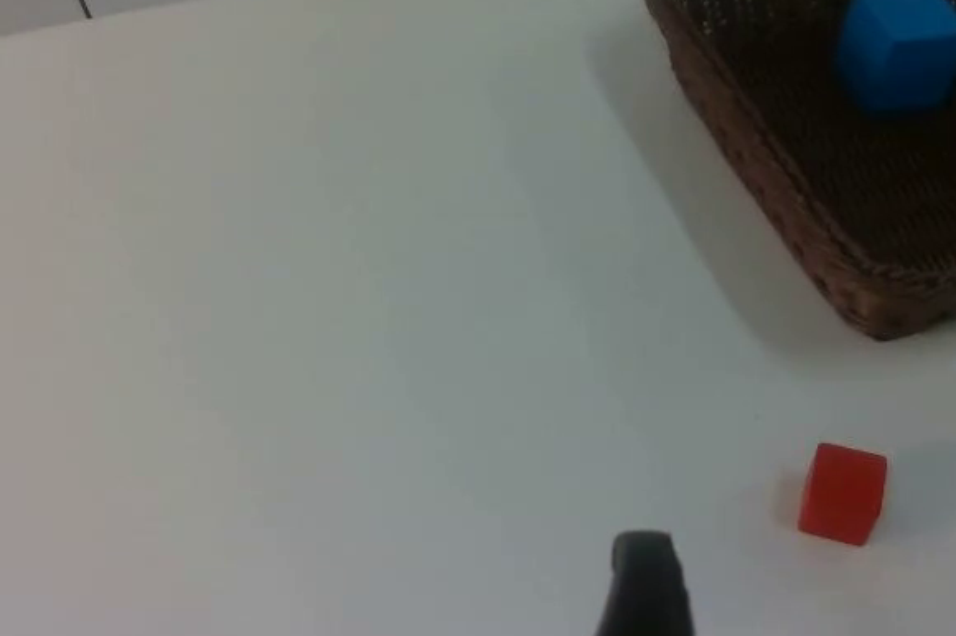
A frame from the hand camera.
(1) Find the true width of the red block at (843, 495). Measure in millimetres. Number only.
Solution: 33
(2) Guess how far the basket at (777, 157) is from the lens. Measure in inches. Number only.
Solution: 19.9
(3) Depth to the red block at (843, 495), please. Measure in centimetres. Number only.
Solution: 43.2
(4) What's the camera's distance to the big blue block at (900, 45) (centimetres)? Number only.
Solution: 57.1
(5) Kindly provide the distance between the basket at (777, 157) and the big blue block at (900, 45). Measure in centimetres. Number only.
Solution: 12.8
